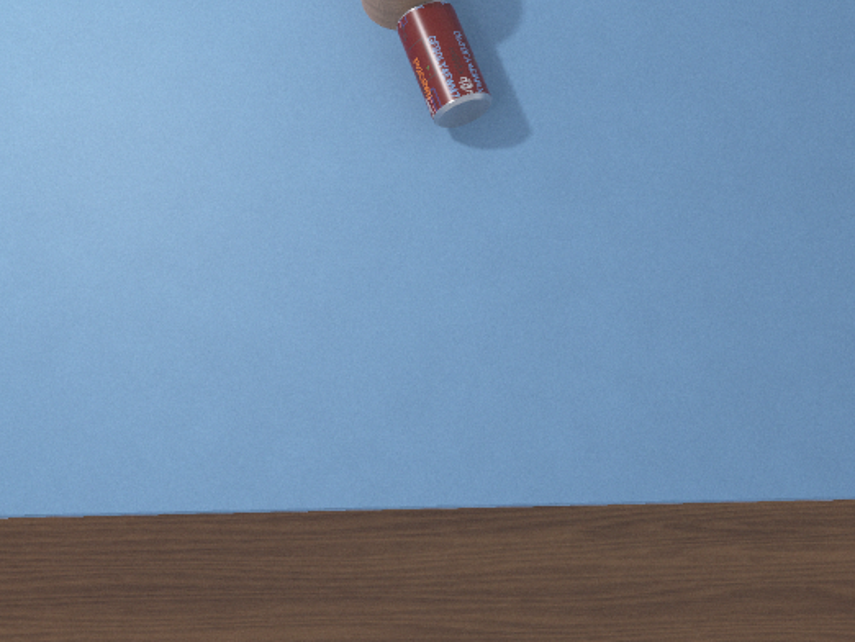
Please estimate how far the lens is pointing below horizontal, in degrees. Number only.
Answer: 78
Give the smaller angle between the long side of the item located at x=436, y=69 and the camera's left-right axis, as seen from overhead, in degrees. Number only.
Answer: 70
